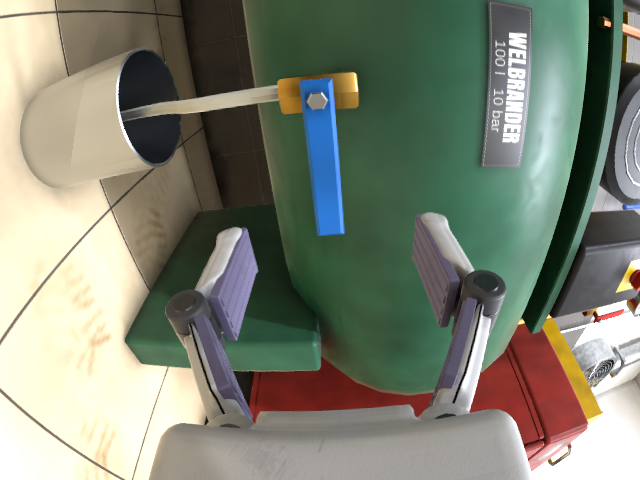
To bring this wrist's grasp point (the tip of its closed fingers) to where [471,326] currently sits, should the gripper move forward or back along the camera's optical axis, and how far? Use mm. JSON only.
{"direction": "back", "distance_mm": 54}

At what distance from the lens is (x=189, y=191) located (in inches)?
24.97

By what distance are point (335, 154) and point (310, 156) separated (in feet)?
0.043

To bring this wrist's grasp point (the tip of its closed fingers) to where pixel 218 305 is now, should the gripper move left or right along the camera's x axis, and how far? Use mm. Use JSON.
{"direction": "left", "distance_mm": 40}

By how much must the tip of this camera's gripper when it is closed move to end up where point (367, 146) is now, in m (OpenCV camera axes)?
(0.029, -0.075, 0.093)

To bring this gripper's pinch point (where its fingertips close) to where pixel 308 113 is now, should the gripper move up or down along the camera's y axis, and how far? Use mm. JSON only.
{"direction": "up", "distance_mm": 68}

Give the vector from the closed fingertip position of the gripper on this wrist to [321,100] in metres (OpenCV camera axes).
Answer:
(-0.005, -0.072, 0.007)

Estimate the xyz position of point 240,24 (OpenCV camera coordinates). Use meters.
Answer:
(-0.172, -0.466, 0.575)

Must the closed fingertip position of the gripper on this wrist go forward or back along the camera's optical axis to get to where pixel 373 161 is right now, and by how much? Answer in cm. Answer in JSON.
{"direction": "forward", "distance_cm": 9.7}

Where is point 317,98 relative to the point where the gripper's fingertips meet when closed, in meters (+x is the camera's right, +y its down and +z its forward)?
(-0.007, -0.073, 0.006)

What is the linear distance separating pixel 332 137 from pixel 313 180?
2.6 cm

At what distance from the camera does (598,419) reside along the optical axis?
5.118 ft

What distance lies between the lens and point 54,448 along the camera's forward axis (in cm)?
20.5

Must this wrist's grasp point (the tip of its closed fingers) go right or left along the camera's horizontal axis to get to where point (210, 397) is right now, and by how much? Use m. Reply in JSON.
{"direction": "left", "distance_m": 0.035}

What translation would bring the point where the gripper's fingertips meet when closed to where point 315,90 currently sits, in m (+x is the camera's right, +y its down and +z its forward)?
(-0.008, -0.078, 0.008)

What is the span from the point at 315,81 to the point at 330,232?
0.087 meters

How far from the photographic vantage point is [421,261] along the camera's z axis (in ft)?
0.424

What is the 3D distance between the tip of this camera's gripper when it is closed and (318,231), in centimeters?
5.6

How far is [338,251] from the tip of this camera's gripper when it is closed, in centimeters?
16.7

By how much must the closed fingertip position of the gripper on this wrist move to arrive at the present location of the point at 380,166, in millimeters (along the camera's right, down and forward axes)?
(39, -61, 96)
